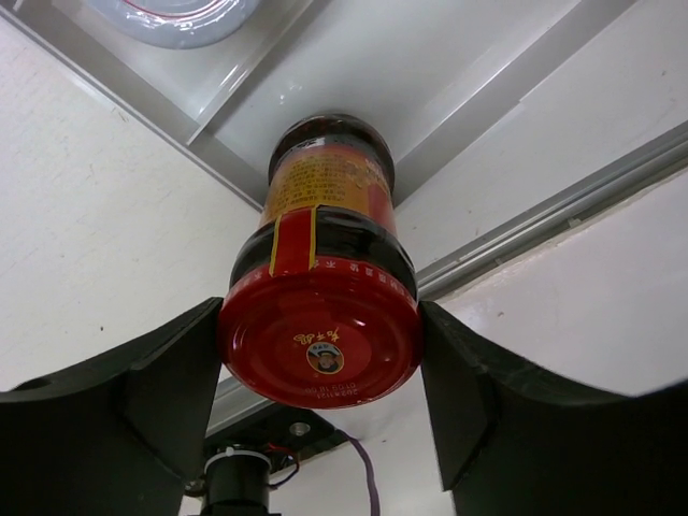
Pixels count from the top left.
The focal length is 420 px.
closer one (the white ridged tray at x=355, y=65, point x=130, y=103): point x=130, y=103
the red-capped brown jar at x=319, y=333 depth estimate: 12 centimetres
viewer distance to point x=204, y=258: 29 centimetres
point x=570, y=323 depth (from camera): 36 centimetres
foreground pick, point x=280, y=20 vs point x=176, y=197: point x=280, y=20
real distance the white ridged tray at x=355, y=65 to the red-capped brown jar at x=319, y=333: 16 centimetres
